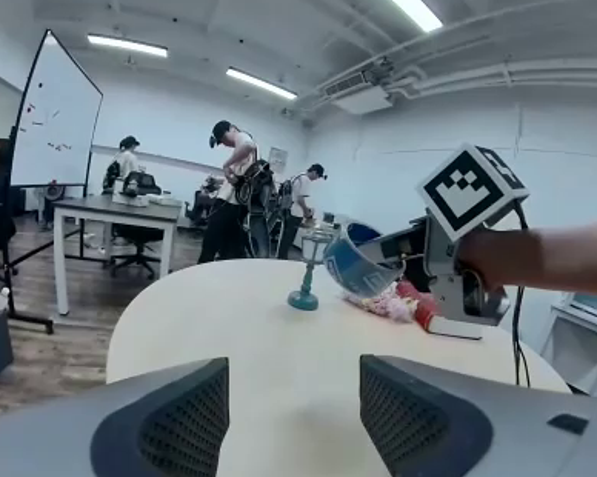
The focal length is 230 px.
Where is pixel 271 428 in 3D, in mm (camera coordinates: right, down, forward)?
(-27, 197, 198)

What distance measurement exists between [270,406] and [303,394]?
0.049 metres

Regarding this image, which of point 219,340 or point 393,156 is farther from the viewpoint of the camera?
point 393,156

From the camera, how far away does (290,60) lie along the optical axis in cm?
362.6

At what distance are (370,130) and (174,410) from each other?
4.709 meters

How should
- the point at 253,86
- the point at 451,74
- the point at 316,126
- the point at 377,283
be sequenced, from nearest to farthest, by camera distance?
the point at 377,283, the point at 451,74, the point at 253,86, the point at 316,126

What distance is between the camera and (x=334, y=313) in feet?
1.747

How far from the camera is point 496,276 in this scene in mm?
178

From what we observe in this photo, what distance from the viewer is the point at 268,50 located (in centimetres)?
337.5

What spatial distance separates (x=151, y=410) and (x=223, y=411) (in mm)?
46

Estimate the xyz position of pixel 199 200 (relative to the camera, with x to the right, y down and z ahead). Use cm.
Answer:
(-187.8, -72.8, 420.3)

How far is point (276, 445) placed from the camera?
0.585 ft

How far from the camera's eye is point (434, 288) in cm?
22.1

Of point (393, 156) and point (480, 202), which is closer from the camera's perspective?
point (480, 202)

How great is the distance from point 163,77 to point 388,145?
4.450 metres

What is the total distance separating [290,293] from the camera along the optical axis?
554 mm

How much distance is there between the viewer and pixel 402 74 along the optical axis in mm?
2780

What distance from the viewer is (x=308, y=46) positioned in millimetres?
3201

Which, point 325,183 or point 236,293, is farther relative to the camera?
point 325,183

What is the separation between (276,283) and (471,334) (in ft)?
1.802

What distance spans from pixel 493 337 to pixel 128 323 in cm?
86.1

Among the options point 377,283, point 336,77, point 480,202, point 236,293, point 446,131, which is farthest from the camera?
point 336,77

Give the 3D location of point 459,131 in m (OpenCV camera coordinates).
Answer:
(2.139, -1.447, 2.634)
